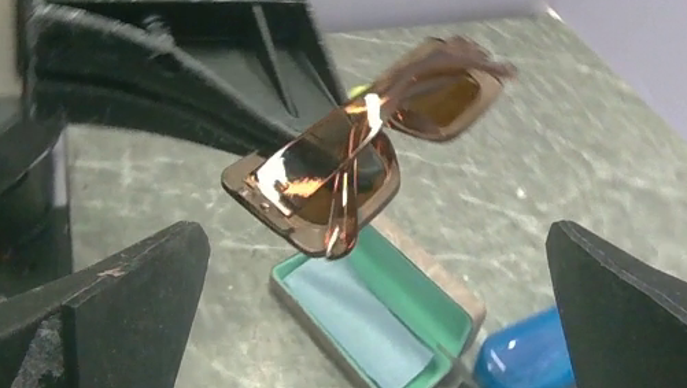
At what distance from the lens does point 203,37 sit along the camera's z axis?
0.22 meters

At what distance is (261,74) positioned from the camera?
225mm

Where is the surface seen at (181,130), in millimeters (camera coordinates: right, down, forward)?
(-59, -23, 223)

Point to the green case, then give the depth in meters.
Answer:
[372, 317], 0.502 meters

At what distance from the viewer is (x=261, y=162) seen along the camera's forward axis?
7.82 inches

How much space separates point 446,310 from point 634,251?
0.869 ft

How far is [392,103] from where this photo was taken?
0.23 meters

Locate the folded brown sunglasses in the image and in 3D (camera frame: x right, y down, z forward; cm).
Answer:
(331, 167), at (-0.4, -0.9, 19.9)

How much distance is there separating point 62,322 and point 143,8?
14.2 cm

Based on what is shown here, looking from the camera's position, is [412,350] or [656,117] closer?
[412,350]

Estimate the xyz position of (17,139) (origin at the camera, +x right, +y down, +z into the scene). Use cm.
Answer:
(-22.6, -3.9, 43.2)

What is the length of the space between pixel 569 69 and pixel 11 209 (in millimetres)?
685

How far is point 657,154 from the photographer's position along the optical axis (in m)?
0.70

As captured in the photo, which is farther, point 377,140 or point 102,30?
point 377,140

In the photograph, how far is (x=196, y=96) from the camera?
210mm

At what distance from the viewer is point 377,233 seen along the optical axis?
1.538ft

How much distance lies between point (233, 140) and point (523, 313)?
1.281ft

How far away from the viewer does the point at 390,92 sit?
0.23 m

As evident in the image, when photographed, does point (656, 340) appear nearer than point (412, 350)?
Yes
